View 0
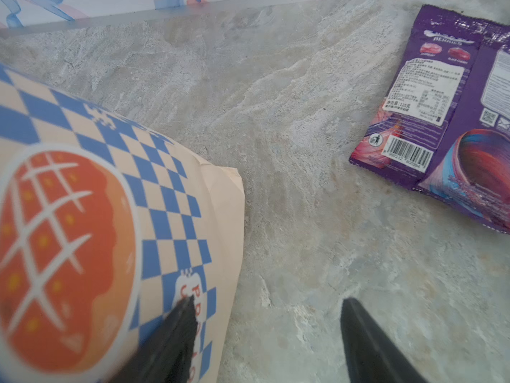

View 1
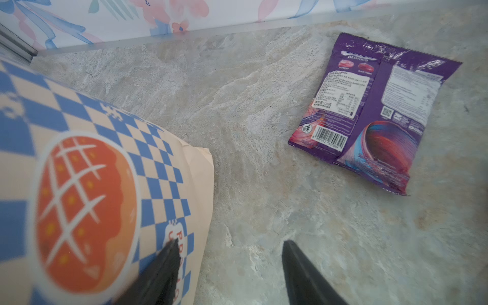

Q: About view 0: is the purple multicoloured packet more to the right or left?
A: Right.
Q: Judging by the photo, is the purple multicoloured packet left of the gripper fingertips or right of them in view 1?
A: Right.
